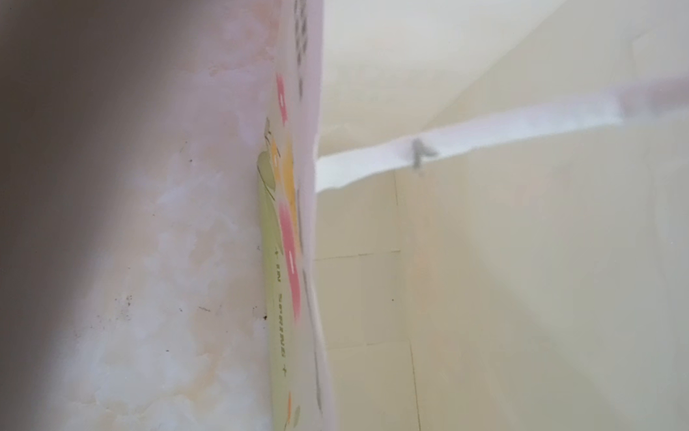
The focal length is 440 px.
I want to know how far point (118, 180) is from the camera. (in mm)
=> ~308 millimetres.
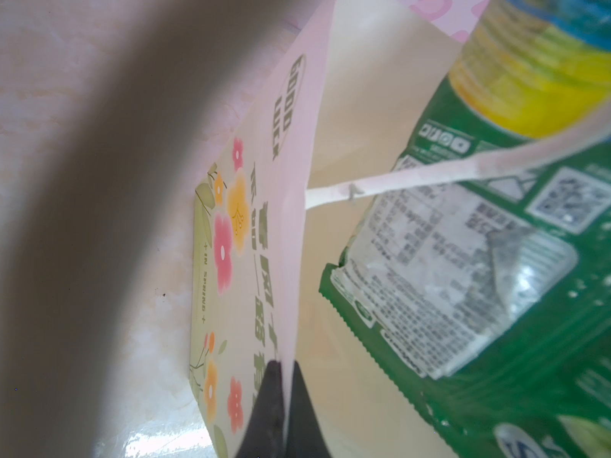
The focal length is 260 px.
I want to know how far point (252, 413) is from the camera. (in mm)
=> ~69 millimetres.
